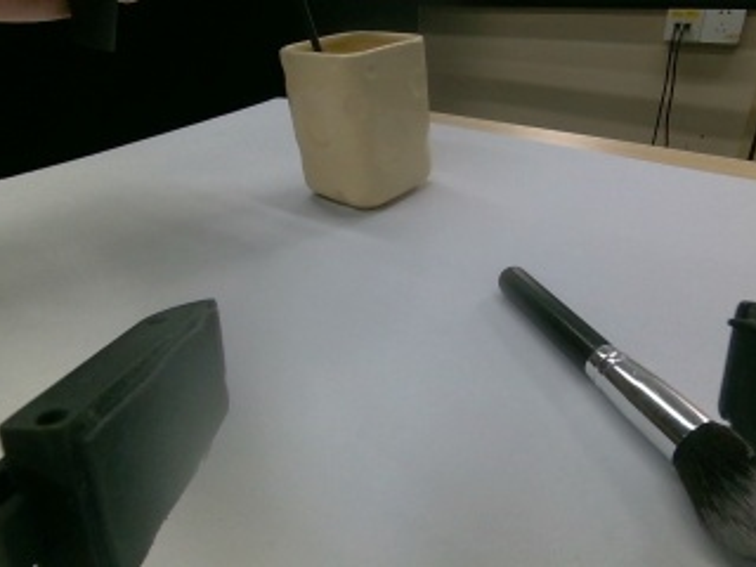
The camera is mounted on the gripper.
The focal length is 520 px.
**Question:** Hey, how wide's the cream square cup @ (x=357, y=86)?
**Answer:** 3.8 inches.

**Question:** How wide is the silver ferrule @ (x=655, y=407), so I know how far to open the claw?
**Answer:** 0.7 inches.

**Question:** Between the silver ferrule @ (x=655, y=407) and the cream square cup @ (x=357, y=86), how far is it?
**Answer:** 9.9 inches.

